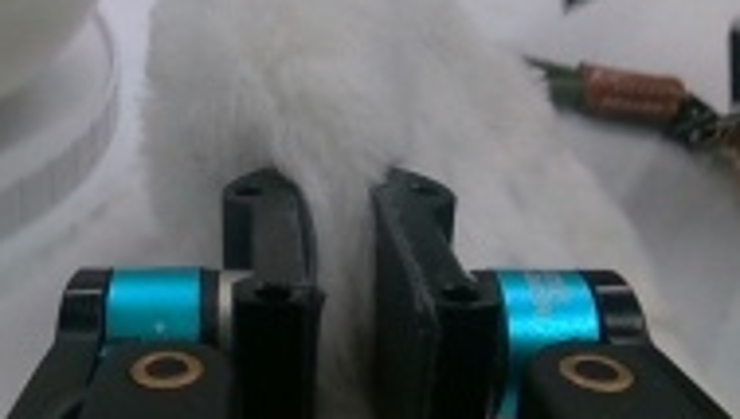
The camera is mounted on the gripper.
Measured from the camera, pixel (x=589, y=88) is 30.9 centimetres away.
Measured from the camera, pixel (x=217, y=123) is 14.5 centimetres away.
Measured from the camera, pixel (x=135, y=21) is 29.5 centimetres away.
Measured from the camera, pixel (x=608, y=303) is 9.2 centimetres away.
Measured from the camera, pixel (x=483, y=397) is 8.7 centimetres away.
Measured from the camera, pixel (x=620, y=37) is 38.2 centimetres away.
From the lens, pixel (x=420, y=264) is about 9.3 centimetres away.
